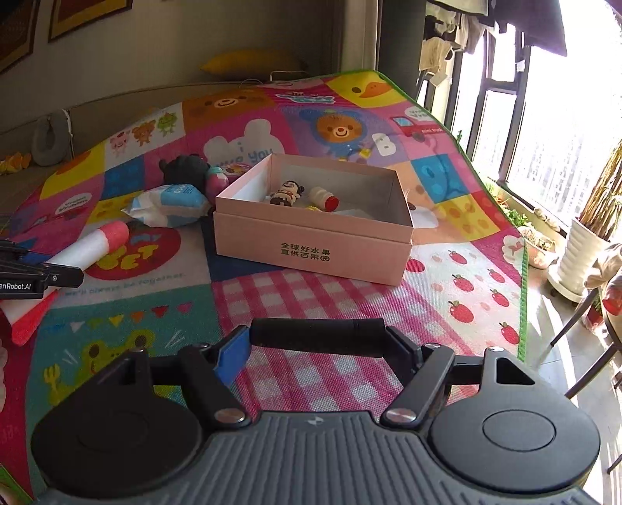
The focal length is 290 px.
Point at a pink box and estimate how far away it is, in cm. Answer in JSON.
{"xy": [361, 241], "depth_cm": 26.9}
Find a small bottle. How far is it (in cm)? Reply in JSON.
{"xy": [322, 199], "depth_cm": 41.4}
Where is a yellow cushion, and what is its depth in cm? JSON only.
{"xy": [245, 63], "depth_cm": 91.4}
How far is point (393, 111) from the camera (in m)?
0.580
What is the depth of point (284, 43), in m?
1.061
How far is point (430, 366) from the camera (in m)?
0.079
